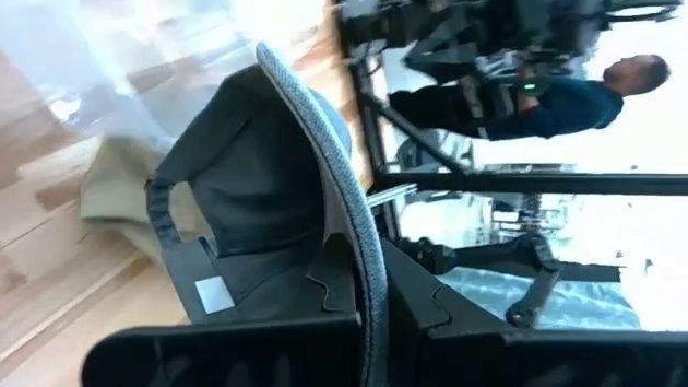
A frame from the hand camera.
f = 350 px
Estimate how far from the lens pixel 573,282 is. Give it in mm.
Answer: 2533 millimetres.
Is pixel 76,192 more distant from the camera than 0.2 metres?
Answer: Yes.
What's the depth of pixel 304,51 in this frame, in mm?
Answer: 639 millimetres.
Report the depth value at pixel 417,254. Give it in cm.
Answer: 101.6 centimetres.
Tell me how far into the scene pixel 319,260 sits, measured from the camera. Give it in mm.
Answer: 85 millimetres.
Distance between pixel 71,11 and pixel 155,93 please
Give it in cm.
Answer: 9.9 centimetres.
